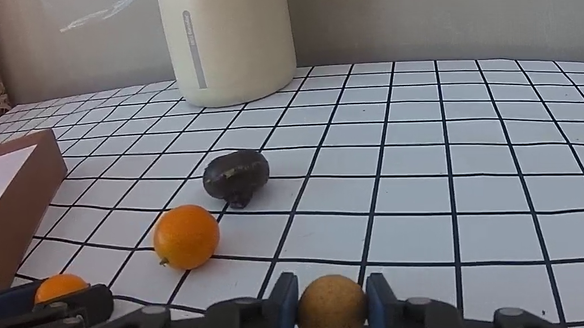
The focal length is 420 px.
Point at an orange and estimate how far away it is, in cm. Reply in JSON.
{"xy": [186, 234], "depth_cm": 20.1}
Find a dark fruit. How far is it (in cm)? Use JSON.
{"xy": [236, 175], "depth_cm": 24.3}
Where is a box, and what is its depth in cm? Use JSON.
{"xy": [22, 170], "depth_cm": 25.4}
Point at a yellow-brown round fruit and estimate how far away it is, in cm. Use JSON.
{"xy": [334, 303], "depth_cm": 12.1}
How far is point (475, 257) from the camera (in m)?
0.198
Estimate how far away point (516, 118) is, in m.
0.313
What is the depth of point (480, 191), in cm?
24.2
